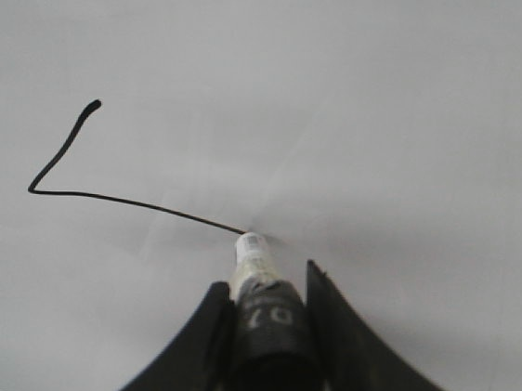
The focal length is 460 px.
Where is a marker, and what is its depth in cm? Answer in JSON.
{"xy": [266, 326], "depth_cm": 10.1}
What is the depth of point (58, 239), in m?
0.298
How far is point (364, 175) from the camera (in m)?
0.254
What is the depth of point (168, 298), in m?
0.292
